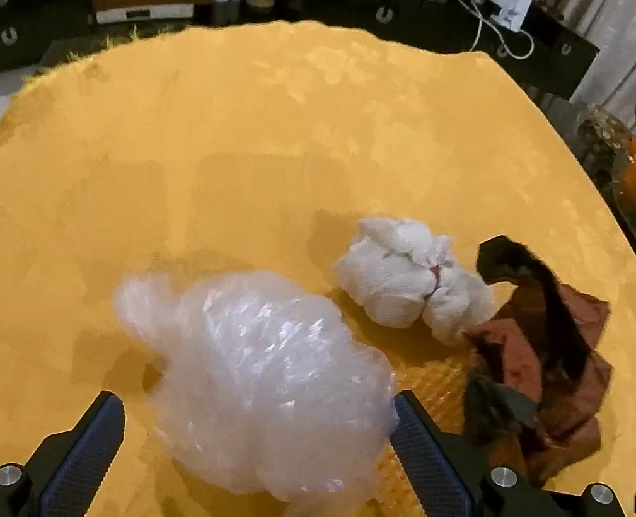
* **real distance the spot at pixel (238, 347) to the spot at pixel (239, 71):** 27 cm
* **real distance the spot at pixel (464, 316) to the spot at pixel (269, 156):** 15 cm
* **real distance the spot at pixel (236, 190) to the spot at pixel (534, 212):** 24 cm
